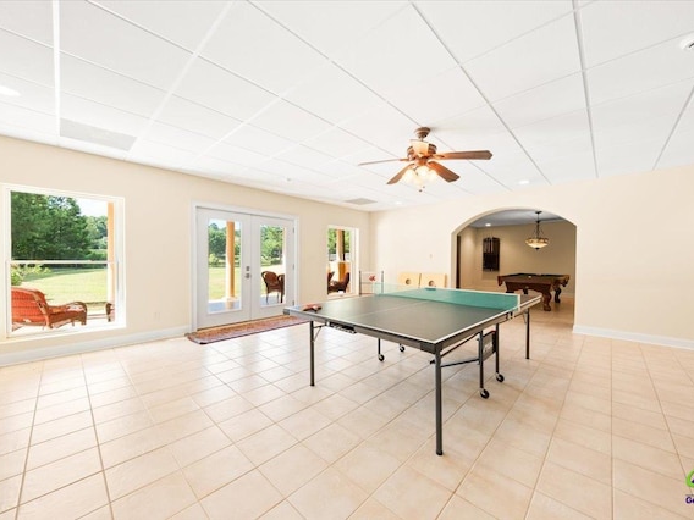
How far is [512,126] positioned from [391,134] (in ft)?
4.12

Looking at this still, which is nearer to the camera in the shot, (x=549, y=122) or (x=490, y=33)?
(x=490, y=33)

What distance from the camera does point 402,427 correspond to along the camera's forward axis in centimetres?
222

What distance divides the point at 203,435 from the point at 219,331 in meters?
3.16

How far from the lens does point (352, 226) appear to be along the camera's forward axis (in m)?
8.05

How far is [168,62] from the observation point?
2.10m

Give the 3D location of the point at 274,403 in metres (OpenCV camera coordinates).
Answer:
(-0.65, 1.30, 2.62)

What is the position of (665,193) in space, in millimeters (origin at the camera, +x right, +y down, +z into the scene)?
(4881, -1019, 4151)

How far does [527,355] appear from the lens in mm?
3601

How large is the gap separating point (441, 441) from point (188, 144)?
13.5ft

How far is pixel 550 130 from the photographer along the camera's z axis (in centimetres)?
298

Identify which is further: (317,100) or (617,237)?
(617,237)

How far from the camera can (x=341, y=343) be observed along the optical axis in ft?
14.4

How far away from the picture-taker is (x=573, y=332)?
486 centimetres

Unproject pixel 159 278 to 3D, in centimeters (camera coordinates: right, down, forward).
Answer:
(-302, 31, 475)

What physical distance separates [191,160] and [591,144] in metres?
5.33

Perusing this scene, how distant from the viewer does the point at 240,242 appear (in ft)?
18.8

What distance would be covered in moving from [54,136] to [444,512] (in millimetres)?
5247

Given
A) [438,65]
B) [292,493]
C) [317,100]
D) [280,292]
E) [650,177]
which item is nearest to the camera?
[292,493]

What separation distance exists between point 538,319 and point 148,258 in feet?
24.7

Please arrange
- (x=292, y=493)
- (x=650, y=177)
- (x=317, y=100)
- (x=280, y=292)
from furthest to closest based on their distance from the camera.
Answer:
(x=280, y=292)
(x=650, y=177)
(x=317, y=100)
(x=292, y=493)

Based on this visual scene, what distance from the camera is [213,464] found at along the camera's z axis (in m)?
1.88

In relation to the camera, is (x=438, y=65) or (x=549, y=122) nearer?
(x=438, y=65)
